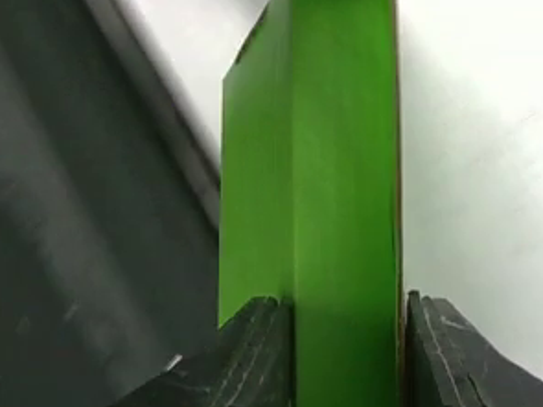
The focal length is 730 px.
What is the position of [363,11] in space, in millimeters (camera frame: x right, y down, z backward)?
(18, -38, -140)

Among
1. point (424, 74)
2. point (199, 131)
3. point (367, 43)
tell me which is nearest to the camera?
point (367, 43)

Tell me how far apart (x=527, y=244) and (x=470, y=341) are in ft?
0.449

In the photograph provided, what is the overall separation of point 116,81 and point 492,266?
0.471 feet

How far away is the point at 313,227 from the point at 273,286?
0.76 inches

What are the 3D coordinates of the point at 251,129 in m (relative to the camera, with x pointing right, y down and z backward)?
(-0.004, -0.018, -0.177)

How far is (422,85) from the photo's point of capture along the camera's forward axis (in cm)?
22.8

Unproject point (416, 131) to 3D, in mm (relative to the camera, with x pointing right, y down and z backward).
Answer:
(47, -23, -231)

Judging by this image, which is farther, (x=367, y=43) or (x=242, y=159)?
(x=242, y=159)

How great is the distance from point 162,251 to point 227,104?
0.256 feet

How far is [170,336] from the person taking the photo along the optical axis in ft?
0.897

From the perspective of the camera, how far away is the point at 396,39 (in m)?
0.141

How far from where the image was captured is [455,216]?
23.3cm

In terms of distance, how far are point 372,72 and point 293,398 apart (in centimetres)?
6.3

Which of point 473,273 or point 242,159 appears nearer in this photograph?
point 242,159

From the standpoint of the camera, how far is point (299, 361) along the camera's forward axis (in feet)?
0.445

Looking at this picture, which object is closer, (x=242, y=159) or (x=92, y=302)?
(x=242, y=159)

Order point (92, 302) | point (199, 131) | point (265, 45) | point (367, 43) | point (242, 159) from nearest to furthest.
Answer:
point (367, 43) < point (265, 45) < point (242, 159) < point (199, 131) < point (92, 302)

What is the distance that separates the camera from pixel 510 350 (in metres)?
0.237

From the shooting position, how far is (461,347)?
0.330 feet

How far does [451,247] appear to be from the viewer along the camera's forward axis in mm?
235

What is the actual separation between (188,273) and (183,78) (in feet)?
0.228

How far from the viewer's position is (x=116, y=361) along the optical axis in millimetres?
282
